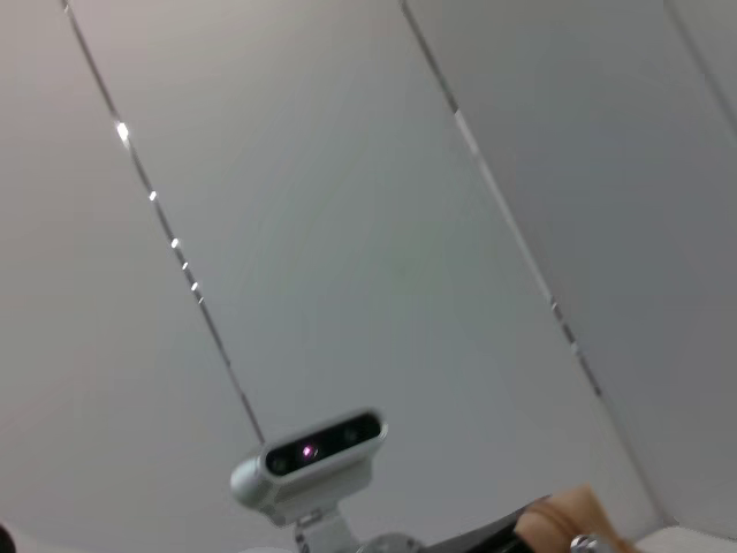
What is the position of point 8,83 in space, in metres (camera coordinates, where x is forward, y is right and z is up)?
(0.820, -0.428, 0.227)

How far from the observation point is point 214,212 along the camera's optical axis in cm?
84.3

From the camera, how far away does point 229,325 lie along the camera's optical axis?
2.714 ft

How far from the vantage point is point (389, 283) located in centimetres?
87.3

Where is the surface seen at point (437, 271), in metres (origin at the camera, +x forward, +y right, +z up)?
(0.887, 0.078, 0.009)

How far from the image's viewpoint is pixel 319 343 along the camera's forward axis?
0.845 meters

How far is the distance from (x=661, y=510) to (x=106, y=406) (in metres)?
0.686

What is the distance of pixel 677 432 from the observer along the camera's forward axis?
0.785 m

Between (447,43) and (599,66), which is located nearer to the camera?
(599,66)

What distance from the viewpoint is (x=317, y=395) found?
0.835 metres

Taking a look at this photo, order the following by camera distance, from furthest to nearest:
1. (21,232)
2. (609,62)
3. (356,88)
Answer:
(356,88) → (21,232) → (609,62)

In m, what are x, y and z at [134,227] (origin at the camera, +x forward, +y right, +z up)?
(0.821, -0.283, 0.059)

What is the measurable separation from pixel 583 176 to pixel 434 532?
0.449 m

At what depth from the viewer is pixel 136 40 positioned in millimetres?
855

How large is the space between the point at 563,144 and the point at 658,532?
0.500m

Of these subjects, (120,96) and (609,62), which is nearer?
(609,62)

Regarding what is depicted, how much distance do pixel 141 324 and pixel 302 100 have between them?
33.8 centimetres

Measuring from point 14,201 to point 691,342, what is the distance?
74.7 cm

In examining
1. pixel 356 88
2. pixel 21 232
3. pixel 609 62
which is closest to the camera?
pixel 609 62

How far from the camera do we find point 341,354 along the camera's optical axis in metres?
0.848

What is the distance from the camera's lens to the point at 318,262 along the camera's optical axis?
0.859m

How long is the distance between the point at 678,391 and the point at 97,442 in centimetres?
63.6
